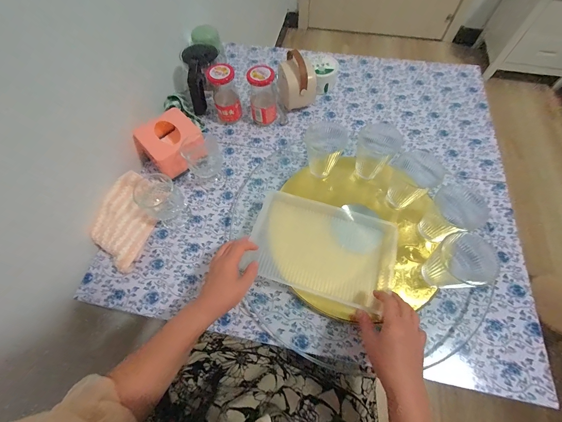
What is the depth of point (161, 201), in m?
0.447
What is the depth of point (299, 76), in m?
0.565
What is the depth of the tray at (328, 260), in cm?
44.6
